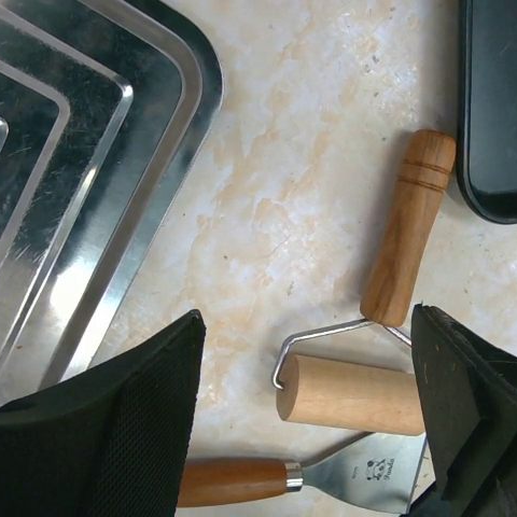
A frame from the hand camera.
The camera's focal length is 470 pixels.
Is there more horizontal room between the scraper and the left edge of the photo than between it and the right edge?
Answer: Yes
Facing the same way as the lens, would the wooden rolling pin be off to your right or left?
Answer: Right
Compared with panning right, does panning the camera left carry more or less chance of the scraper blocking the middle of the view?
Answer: Less
